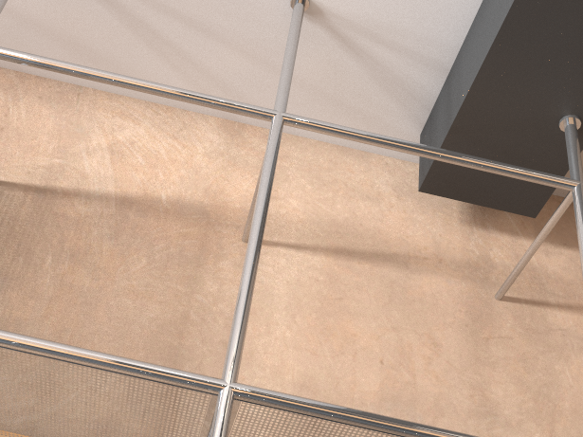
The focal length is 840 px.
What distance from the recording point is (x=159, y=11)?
183 cm

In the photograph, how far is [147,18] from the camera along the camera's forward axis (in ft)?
6.07

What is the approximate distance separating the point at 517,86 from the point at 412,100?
0.33 m

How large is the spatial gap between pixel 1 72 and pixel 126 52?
12.7 inches

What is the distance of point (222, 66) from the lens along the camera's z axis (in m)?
1.93

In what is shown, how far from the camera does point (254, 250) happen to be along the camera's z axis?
132 cm

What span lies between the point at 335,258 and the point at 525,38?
586 mm

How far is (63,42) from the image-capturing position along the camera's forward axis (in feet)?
6.31

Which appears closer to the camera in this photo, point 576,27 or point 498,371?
point 576,27

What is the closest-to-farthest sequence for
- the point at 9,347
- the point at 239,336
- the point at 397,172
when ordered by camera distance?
1. the point at 9,347
2. the point at 239,336
3. the point at 397,172

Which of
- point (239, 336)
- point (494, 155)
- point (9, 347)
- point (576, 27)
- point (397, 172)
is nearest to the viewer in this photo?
point (9, 347)

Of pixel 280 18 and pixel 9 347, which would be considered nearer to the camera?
pixel 9 347

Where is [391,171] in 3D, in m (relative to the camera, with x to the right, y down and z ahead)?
(0.24, -0.11, 2.05)

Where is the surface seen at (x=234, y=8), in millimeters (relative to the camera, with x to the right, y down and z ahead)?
(-122, -446, 1807)

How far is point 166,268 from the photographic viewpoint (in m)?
1.72

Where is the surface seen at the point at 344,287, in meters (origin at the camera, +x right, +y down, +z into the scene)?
(0.11, 0.15, 1.79)

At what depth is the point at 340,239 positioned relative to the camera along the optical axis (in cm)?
187

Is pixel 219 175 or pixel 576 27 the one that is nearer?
pixel 576 27

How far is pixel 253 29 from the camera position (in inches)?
72.6

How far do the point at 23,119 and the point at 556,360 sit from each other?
1.28m

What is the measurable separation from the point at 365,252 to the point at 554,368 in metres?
0.46

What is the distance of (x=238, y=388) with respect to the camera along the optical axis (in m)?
1.16

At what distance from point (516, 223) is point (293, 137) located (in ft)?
1.84
